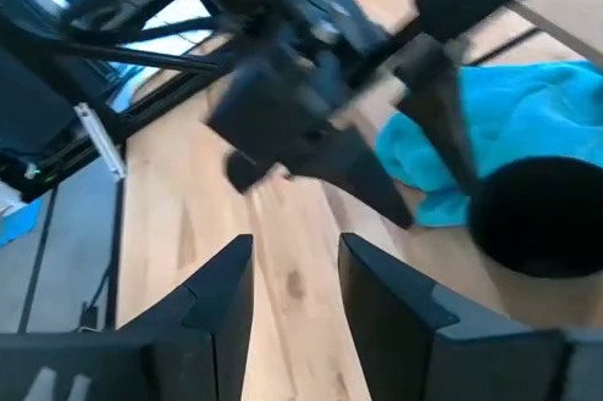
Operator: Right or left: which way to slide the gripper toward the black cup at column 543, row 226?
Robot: right
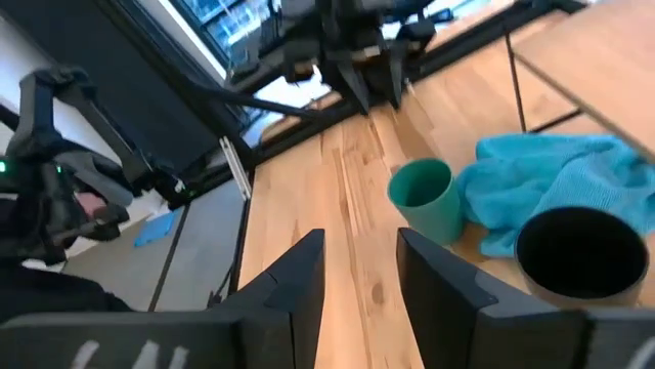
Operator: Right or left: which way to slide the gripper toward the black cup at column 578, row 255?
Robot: right
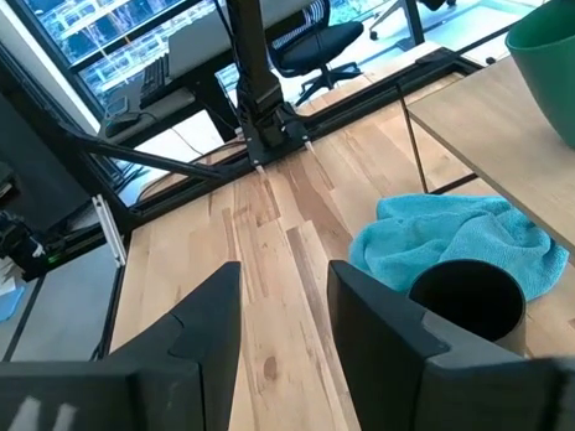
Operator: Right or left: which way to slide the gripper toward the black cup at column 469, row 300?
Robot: right
